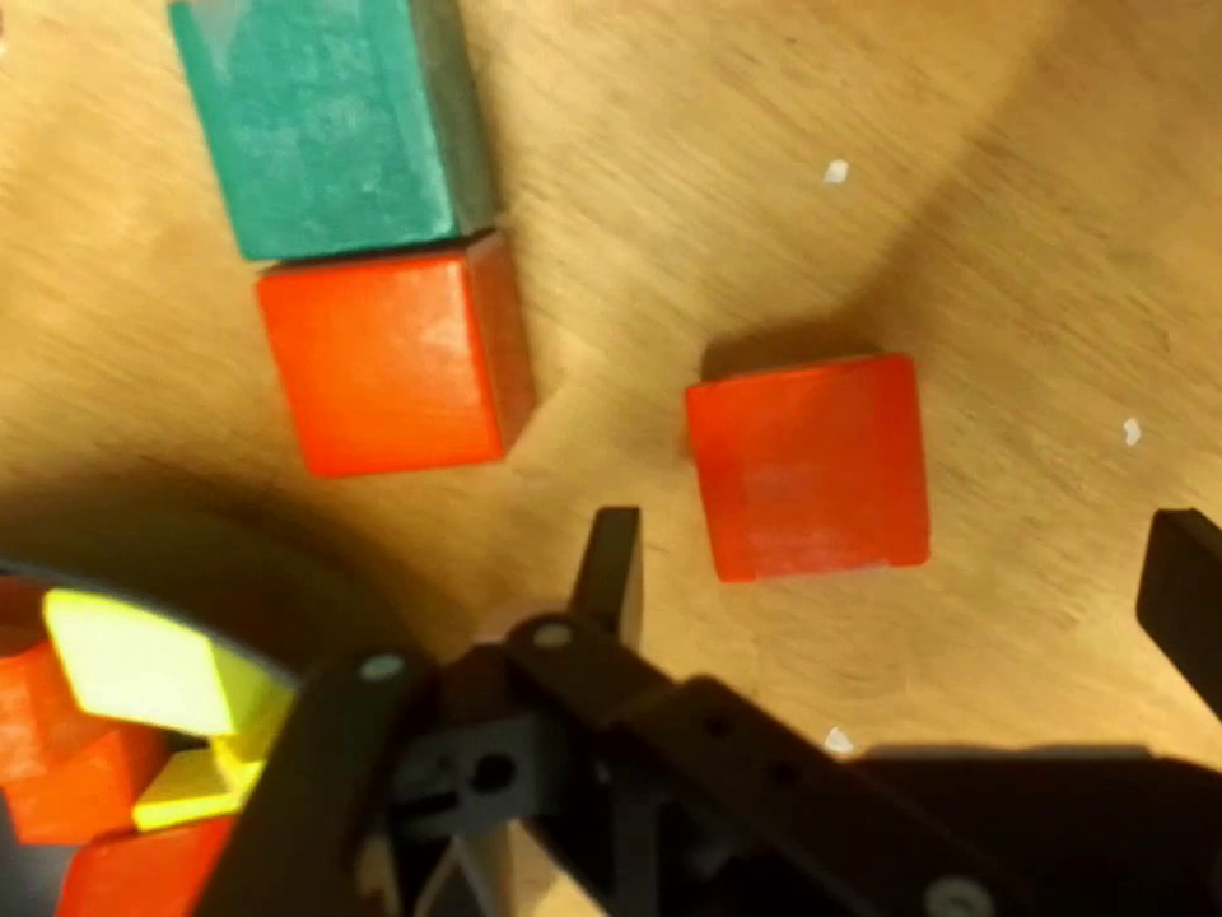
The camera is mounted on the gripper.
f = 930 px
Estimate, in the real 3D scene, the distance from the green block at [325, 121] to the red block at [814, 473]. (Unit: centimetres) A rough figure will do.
10 centimetres.

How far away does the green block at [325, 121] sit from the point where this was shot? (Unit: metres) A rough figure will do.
0.15 metres.

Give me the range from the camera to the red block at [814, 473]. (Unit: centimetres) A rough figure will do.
17 centimetres.

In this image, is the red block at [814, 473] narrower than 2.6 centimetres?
Nope.

